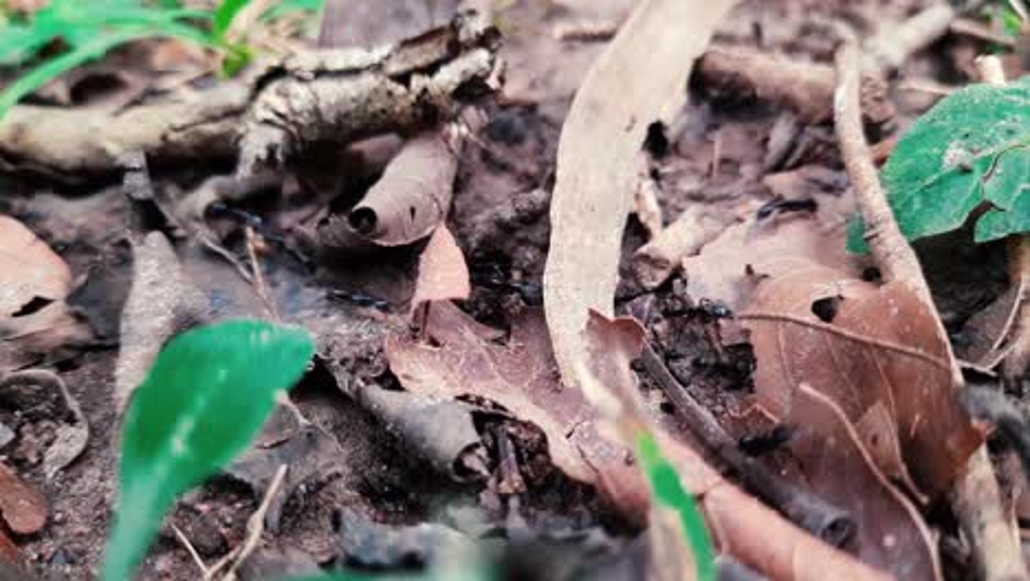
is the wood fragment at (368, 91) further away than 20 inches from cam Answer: no
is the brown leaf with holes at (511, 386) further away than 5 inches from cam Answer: yes
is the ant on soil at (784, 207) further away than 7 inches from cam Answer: yes
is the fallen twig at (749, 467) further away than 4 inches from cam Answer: yes
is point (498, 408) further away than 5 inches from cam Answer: yes
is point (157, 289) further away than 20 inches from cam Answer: no
